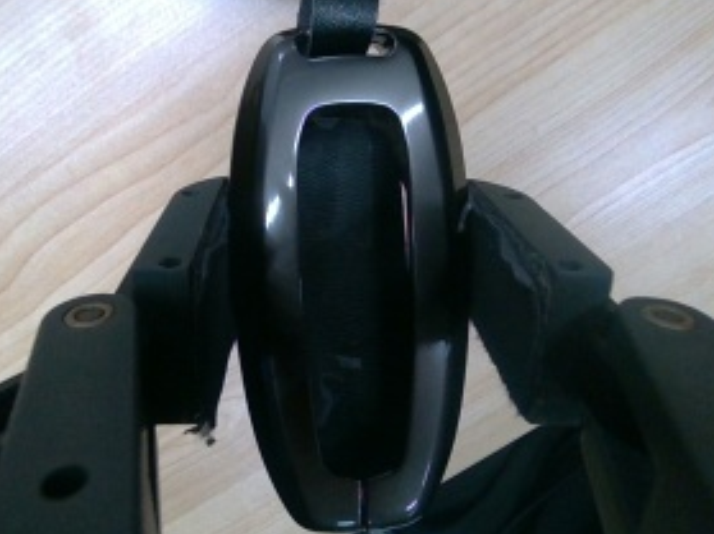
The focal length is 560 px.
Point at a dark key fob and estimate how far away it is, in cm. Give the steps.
Position in the image: (346, 284)
Opposite edges: (234, 279), (464, 279)
Size in the image = 464 - 234 = 230 px
Actual size ≈ 4.2 cm
Distance = focal length · actual size / size in the image = 560 · 4.2 / 230 = 10.2 cm
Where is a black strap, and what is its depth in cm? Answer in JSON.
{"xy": [341, 1], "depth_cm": 9.4}
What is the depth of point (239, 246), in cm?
10.1
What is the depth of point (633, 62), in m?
0.246
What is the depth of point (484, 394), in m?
0.284
